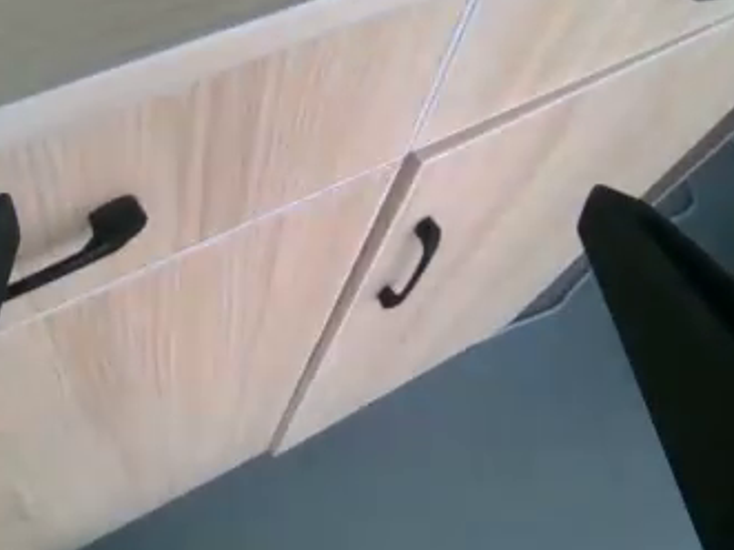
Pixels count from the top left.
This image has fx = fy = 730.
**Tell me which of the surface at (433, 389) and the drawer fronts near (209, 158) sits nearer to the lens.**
drawer fronts near (209, 158)

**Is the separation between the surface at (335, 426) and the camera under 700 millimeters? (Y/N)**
N

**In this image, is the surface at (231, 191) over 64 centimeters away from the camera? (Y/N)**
N

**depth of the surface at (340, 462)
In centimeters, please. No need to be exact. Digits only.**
114

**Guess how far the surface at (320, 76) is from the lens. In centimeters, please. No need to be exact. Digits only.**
30

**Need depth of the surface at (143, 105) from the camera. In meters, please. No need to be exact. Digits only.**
0.25

